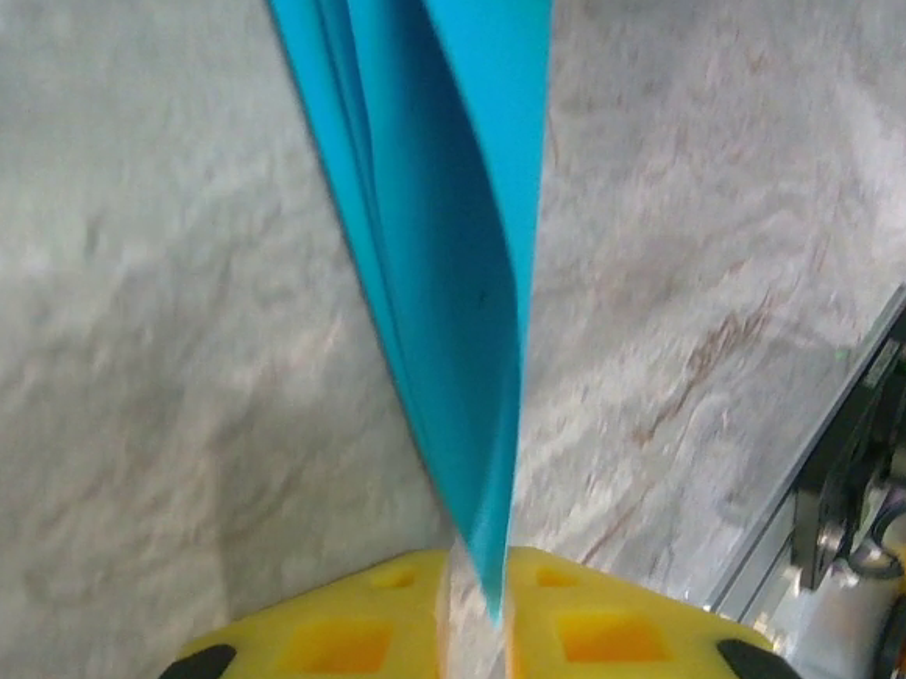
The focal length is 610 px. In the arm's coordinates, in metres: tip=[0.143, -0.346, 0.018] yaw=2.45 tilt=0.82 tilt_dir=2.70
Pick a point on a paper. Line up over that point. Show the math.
Paper: pixel (442, 209)
Where the gripper would land: (464, 576)
Offset right in the picture ≈ -0.005 m
Offset up in the picture ≈ 0.054 m
Picture right, in the arm's axes = (cos(yaw), sin(yaw)) = (cos(2.45), sin(2.45)) = (-0.770, 0.638)
Picture up, in the arm's axes = (-sin(yaw), cos(yaw)) = (-0.638, -0.770)
Move = offset right * picture right + offset up * picture up = -0.005 * (-0.770, 0.638) + 0.054 * (-0.638, -0.770) = (-0.031, -0.045) m
New position = tip + move = (0.143, -0.346) + (-0.031, -0.045) = (0.112, -0.391) m
Length of the move = sqrt((-0.031)^2 + (-0.045)^2) = 0.055 m
Lined up to begin with (within 0.02 m)? 0.055 >= 0.02, so no
